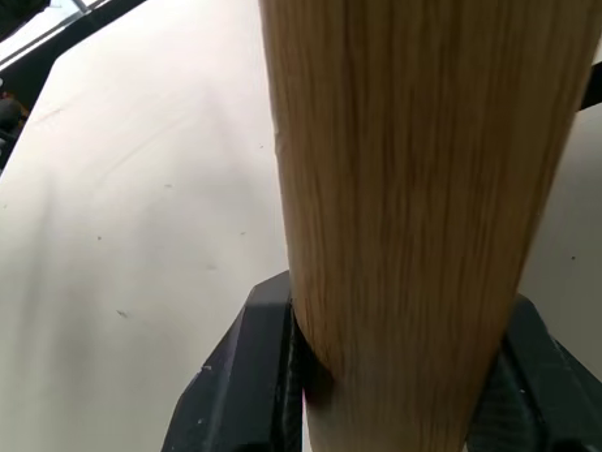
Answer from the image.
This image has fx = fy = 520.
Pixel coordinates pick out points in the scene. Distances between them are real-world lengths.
distance the spot at (34, 254) to the spot at (43, 448): 144 mm.
d(the spot at (14, 382), the spot at (349, 323)): 196 mm.
Euclidean the spot at (501, 381)–the spot at (334, 216): 30 mm.
